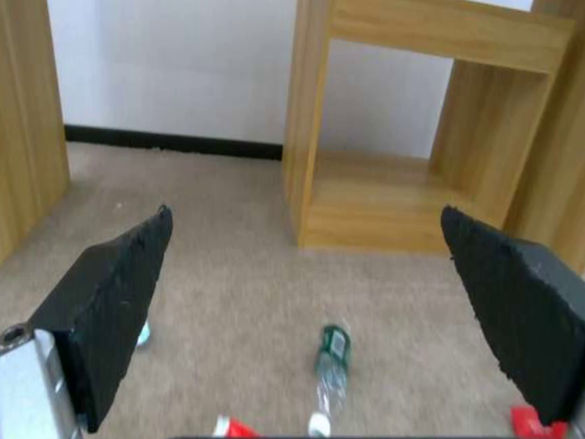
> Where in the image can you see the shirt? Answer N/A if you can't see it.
N/A
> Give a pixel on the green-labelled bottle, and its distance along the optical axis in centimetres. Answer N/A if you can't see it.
x=332, y=365, 52.4 centimetres
